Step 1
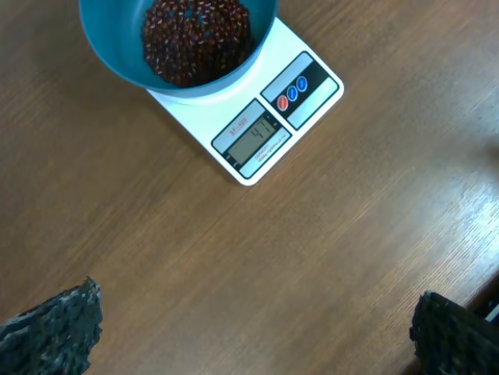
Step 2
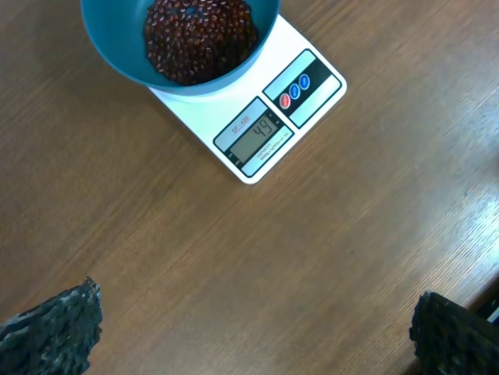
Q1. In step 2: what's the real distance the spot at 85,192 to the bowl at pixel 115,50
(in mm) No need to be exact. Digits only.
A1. 159

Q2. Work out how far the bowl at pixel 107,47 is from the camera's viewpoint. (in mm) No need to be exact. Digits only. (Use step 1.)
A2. 298

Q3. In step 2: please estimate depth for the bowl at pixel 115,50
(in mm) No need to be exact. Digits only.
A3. 302

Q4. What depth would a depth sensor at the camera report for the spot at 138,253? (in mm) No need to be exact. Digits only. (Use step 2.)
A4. 367

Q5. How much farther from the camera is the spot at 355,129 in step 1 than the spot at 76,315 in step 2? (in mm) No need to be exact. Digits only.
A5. 282

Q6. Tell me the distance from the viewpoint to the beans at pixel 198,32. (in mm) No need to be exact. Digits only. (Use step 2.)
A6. 340

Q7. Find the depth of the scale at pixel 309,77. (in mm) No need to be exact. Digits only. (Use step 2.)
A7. 352

